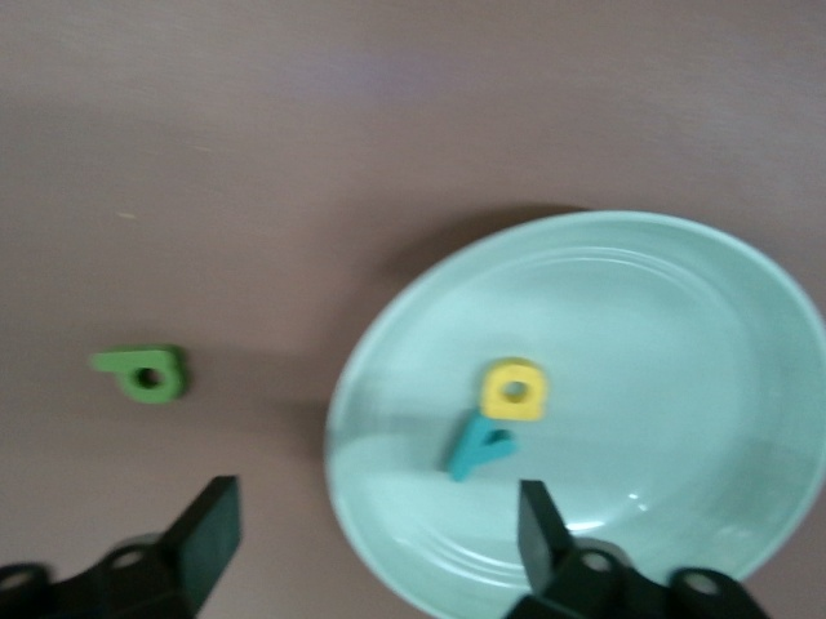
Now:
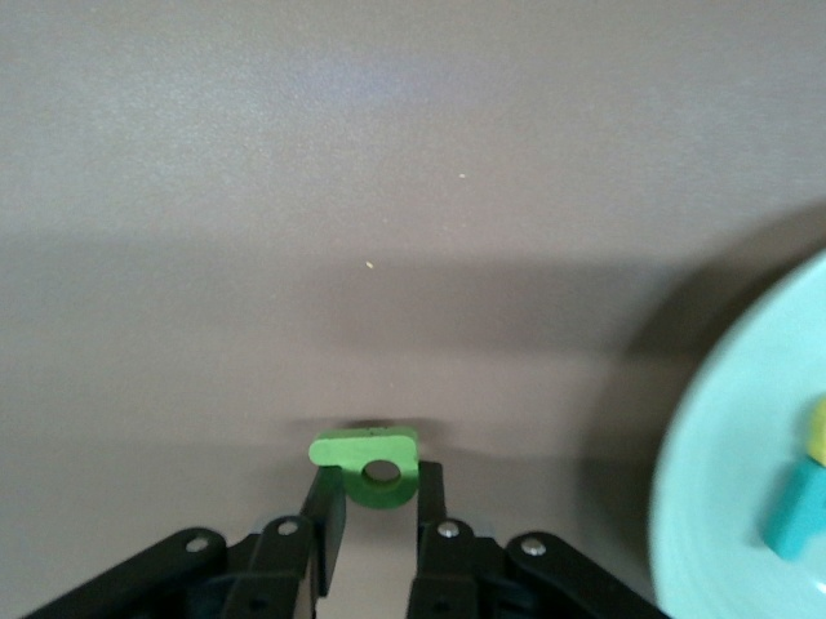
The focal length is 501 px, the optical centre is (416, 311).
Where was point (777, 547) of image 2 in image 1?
[452, 472]
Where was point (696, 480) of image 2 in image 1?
[387, 416]
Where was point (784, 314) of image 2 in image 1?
[459, 295]
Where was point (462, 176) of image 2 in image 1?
[205, 147]
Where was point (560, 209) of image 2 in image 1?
[288, 186]
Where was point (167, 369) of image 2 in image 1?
out of view
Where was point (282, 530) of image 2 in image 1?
on the gripper
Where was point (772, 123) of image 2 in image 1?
[467, 136]
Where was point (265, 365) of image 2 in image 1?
[40, 287]
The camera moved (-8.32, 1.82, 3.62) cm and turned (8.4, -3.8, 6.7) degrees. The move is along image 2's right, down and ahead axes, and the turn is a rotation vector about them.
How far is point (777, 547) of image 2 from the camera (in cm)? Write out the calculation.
Same point in image 1: (452, 472)
Lens distortion: small
Without the rotation = (452, 472) rotated by (-8.4, 3.8, -6.7) degrees = (513, 552)
Parallax in x = 513 - 777 = -264 px
Pixels from centre = 513 - 416 = 97 px
Depth = (focal length · move right - pixels from centre · move ahead) / parallax = (501 · (-8.32) - 97 · 3.62) / (-264) = (-4168.32 - 351.14) / (-264) = -4519.46 / (-264) = 17.1 cm
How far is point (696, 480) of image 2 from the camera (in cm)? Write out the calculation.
Same point in image 1: (387, 416)
Lens distortion: small
Without the rotation = (387, 416) rotated by (-8.4, 3.8, -6.7) degrees = (437, 496)
Parallax in x = 437 - 696 = -259 px
Pixels from centre = 437 - 416 = 21 px
Depth = (focal length · move right - pixels from centre · move ahead) / parallax = (501 · (-8.32) - 21 · 3.62) / (-259) = (-4168.32 - 76.02) / (-259) = -4244.34 / (-259) = 16.4 cm
